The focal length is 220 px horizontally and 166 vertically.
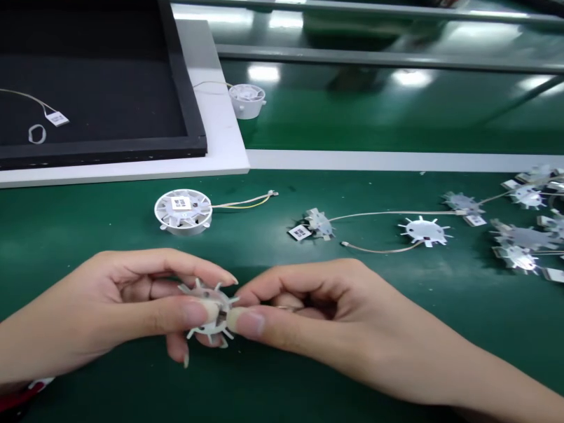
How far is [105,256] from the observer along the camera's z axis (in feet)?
0.330

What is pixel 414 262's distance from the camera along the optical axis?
26.5 cm

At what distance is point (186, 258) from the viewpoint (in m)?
0.113

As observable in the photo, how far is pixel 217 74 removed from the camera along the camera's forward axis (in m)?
0.284

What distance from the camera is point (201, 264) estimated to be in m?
0.114

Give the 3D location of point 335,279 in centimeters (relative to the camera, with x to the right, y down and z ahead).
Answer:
(2.4, 4.5, 12.3)

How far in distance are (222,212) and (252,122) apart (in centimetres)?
174.2

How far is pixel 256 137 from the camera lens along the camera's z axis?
1.593 meters

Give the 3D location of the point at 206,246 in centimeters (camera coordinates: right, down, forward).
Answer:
(-7.2, 4.4, 19.9)

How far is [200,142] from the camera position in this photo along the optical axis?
0.672 feet

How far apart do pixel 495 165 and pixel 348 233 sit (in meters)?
0.265

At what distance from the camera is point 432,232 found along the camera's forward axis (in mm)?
272

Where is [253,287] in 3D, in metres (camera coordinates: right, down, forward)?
(-0.017, 0.056, 0.123)

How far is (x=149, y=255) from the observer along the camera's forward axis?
0.108 m
